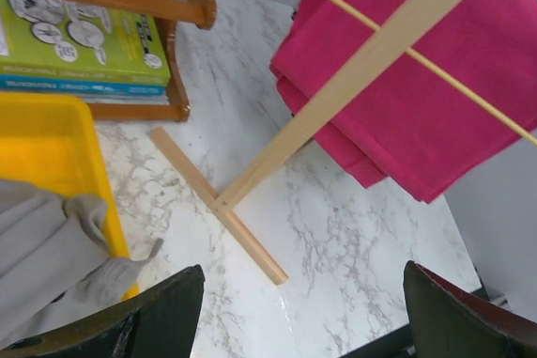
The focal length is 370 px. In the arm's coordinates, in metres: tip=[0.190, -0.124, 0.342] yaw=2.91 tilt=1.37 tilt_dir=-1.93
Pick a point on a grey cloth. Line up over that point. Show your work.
Grey cloth: pixel (59, 274)
Going straight down, the gripper lands at: (138, 355)
Gap right in the image ≈ -0.089 m
Gap up in the image ≈ 0.048 m
Image right, in the arm's axes = (cos(yaw), sin(yaw)) = (cos(2.91), sin(2.91)) = (-0.973, 0.230)
Image up, in the arm's axes = (-sin(yaw), cos(yaw)) = (-0.230, -0.973)
Move = gap right × image right + gap up × image up = -0.089 × (-0.973, 0.230) + 0.048 × (-0.230, -0.973) = (0.076, -0.067) m
Goal = tip + move = (0.190, -0.124) + (0.076, -0.067) = (0.266, -0.191) m
Length of the move = √(0.076² + (-0.067)²) = 0.101 m
Lined up to begin with (within 0.02 m)? 0.101 ≥ 0.02, so no
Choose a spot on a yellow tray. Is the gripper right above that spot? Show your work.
Yellow tray: pixel (49, 141)
Going straight down, the gripper lands at: (138, 355)
Gap right in the image ≈ -0.143 m
Gap up in the image ≈ 0.225 m
Image right, in the arm's axes = (cos(yaw), sin(yaw)) = (cos(2.91), sin(2.91)) = (-0.973, 0.230)
Image up, in the arm's axes = (-sin(yaw), cos(yaw)) = (-0.230, -0.973)
Move = gap right × image right + gap up × image up = -0.143 × (-0.973, 0.230) + 0.225 × (-0.230, -0.973) = (0.087, -0.252) m
Goal = tip + move = (0.190, -0.124) + (0.087, -0.252) = (0.277, -0.376) m
Length of the move = √(0.087² + (-0.252)²) = 0.267 m
Lined up (within 0.02 m)? 0.267 ≥ 0.02, so no
